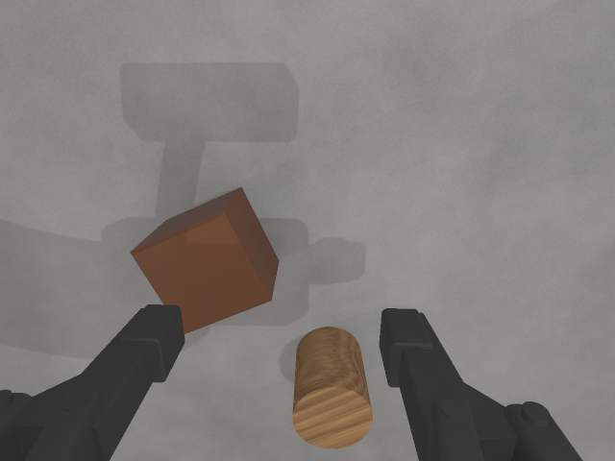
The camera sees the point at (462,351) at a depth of 0.196 metres.
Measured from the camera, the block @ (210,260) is 0.138 metres away.
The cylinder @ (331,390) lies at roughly 0.154 metres from the camera.
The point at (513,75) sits 0.151 metres from the camera.
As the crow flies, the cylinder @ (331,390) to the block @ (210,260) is 0.071 metres.
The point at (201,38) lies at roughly 0.148 metres from the camera.
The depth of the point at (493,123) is 0.158 metres.
